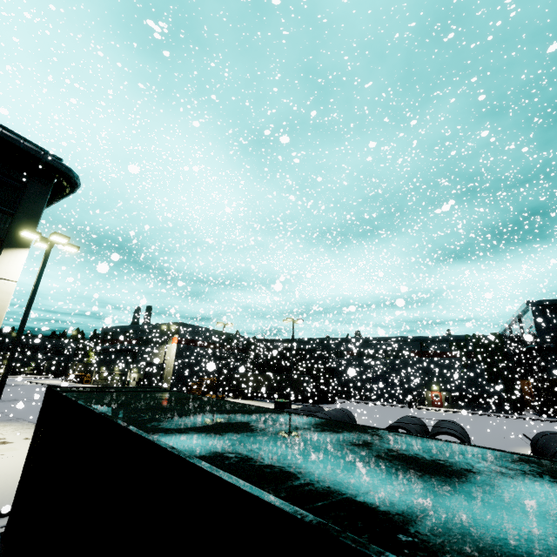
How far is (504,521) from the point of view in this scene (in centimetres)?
97

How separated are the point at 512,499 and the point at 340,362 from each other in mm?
54304

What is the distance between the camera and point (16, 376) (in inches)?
2576

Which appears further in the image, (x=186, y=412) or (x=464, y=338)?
(x=464, y=338)

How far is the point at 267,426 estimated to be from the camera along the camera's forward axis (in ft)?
8.12

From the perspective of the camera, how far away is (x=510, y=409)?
38375 millimetres

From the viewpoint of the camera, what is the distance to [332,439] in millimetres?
2070

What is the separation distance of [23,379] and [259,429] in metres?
84.8

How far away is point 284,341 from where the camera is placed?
5944 cm

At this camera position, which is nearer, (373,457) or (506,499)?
(506,499)

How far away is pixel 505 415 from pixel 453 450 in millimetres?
48376

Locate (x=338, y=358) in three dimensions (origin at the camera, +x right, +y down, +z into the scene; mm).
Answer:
(11298, 15092, 52781)

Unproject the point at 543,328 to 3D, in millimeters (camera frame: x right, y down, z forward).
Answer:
(37349, 7053, 39250)

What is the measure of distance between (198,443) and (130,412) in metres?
1.42

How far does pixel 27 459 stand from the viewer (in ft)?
14.9

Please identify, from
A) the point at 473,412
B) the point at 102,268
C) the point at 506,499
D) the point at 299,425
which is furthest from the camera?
the point at 473,412

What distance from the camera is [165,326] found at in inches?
1667

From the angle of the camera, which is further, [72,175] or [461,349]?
[461,349]

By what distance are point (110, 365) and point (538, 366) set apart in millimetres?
71911

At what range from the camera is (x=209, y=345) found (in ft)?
166

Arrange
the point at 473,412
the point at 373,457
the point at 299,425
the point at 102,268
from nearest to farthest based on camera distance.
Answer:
the point at 373,457
the point at 299,425
the point at 102,268
the point at 473,412

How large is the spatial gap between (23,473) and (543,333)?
177 feet

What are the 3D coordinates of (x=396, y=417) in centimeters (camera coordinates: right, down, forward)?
(1345, 1583, 3177)
